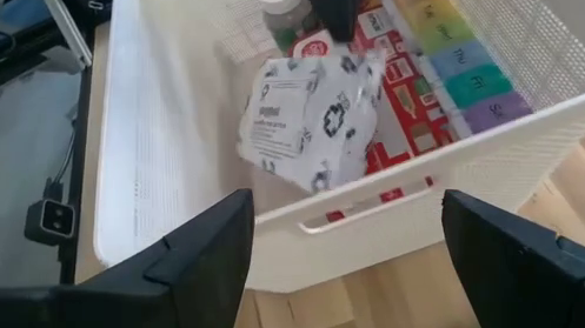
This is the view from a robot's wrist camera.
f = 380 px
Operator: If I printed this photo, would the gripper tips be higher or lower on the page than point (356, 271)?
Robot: higher
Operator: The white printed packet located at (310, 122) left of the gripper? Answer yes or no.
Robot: yes
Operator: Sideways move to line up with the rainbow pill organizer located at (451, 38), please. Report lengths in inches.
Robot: 4.3 right
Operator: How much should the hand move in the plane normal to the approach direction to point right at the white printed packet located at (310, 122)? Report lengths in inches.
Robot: 0.7 left / 1.9 down
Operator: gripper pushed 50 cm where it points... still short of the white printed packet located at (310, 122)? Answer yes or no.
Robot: no
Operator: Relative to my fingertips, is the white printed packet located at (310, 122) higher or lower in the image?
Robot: higher
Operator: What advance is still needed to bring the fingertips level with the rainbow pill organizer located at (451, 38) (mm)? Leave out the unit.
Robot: 257
